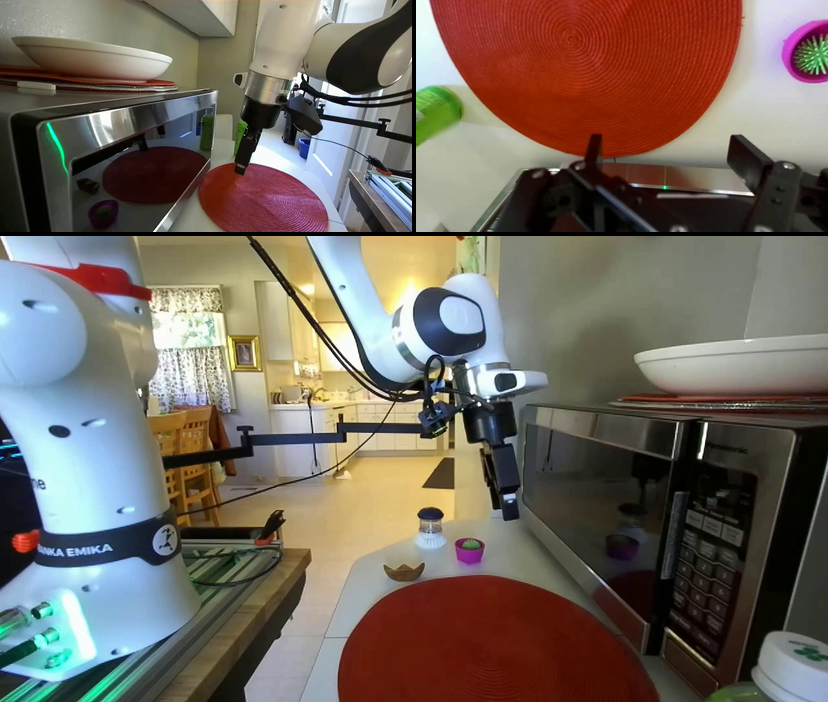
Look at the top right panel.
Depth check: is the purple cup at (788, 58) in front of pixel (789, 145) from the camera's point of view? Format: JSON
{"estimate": true}

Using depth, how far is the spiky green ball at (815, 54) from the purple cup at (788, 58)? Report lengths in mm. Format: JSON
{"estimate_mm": 28}

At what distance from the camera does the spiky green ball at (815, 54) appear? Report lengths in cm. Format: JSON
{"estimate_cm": 23.2}

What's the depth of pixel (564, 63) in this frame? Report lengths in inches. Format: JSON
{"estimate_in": 12.1}

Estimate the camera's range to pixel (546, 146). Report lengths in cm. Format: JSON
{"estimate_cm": 38.3}

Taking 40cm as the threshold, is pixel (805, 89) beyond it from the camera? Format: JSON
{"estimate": false}

